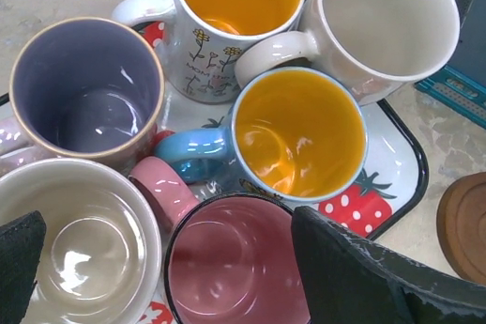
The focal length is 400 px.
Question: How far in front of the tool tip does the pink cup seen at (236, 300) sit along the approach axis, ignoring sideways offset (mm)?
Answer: Around 38 mm forward.

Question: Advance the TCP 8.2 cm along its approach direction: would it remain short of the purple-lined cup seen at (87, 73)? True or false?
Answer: True.

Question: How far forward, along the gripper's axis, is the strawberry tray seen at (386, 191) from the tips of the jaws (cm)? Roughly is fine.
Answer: Roughly 13 cm ahead of the tips.

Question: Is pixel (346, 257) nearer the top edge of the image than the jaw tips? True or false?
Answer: False.

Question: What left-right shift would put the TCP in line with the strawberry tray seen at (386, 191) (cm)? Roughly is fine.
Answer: Approximately 18 cm to the right.

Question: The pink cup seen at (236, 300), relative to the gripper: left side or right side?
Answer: Should be right.

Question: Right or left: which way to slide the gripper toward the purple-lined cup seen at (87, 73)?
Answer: Left, that's it.

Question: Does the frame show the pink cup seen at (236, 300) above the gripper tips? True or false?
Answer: False.

